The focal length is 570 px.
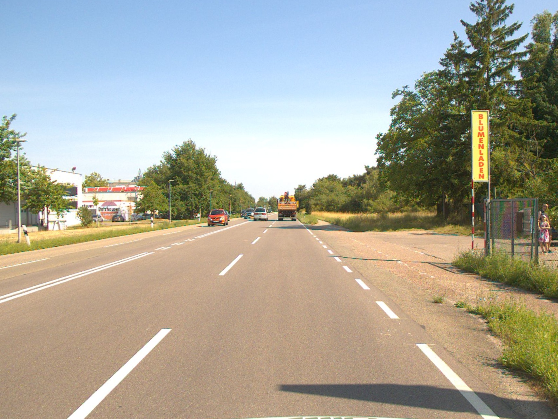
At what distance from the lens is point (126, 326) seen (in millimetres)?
7490

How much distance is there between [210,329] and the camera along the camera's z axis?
735 cm

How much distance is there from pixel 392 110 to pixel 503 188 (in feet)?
39.2

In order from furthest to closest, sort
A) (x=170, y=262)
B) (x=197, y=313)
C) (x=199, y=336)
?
(x=170, y=262), (x=197, y=313), (x=199, y=336)

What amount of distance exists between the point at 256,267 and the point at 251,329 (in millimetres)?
7640

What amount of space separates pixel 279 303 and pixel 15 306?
406 cm

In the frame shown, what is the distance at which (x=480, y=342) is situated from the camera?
6653mm

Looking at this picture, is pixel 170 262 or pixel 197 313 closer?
pixel 197 313

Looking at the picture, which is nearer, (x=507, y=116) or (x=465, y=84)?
(x=507, y=116)

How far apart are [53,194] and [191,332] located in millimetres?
48043

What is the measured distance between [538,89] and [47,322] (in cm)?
4037

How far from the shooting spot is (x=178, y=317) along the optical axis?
8.06 meters

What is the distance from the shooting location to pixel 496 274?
1348 centimetres

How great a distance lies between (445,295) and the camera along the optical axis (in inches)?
417

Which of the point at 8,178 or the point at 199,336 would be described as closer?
the point at 199,336

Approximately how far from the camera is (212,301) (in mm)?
9408

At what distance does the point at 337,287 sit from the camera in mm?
11112

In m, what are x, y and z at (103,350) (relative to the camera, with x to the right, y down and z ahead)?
(-1.91, 1.46, 6.26)

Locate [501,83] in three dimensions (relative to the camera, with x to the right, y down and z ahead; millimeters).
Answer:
(16589, -8935, 41626)

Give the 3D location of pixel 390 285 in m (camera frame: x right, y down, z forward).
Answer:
(2.31, 1.51, 11.66)

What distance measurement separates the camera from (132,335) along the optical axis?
6958 mm

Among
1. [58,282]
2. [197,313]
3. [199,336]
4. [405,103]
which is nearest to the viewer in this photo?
[199,336]

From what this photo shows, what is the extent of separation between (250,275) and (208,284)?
171 centimetres
